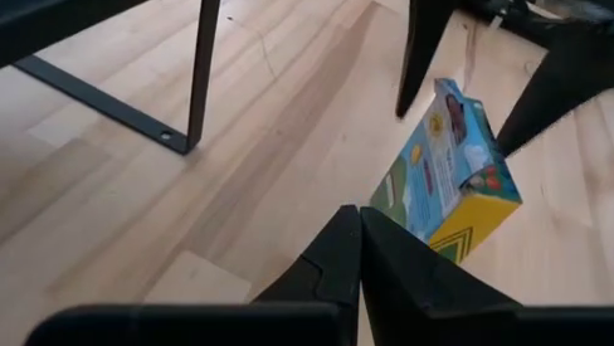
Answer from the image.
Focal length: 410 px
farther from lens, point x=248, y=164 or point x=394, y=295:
point x=248, y=164
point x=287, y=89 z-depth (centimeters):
33.9
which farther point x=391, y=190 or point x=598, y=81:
point x=391, y=190
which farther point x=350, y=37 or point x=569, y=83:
point x=350, y=37
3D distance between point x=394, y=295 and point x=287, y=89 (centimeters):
28.5
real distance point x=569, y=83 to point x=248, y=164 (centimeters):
18.9
